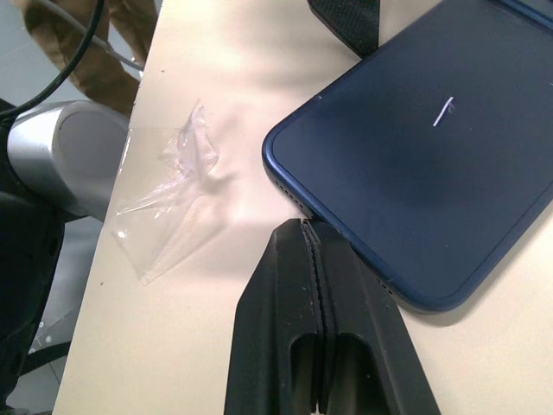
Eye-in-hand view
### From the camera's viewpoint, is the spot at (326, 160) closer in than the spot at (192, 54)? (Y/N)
Y

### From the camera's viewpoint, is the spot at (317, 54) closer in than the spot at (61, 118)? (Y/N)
Y

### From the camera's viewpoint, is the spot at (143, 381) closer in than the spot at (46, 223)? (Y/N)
Y

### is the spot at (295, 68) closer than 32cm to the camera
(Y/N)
Y

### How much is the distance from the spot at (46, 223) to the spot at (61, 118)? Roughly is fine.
8cm

